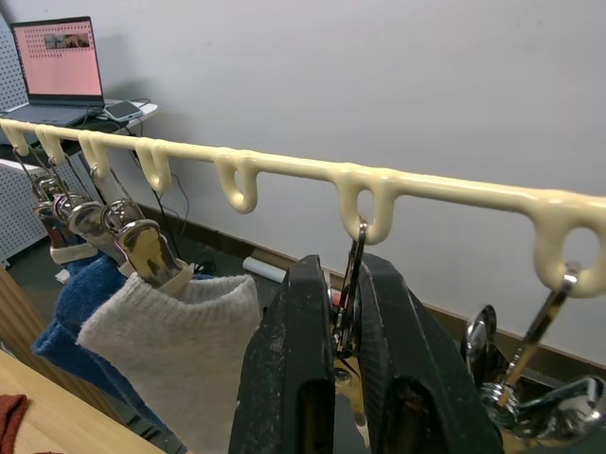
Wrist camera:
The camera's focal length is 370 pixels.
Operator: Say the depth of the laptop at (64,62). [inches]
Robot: Its depth is about 41.8 inches.
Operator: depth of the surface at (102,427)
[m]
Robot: 0.329 metres.
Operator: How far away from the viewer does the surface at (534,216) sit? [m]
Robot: Approximately 0.074 metres.
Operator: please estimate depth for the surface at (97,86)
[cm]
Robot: 104.4 centimetres, roughly.
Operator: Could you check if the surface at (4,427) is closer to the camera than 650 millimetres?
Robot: yes
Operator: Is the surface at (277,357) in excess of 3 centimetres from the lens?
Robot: yes
